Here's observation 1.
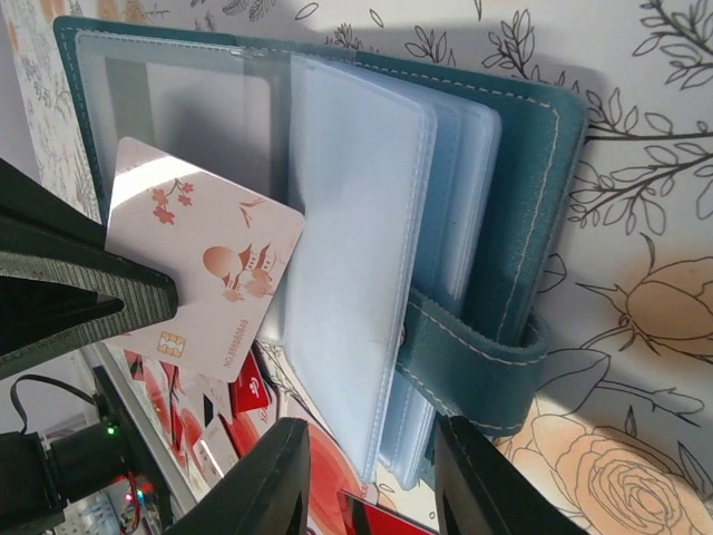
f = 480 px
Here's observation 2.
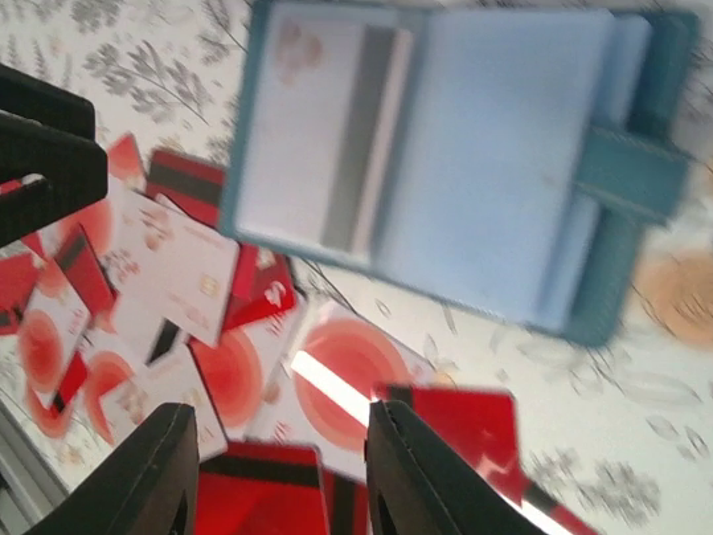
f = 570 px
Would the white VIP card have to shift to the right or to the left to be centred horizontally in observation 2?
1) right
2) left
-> 1
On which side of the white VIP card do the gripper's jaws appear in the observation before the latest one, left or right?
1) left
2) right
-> 2
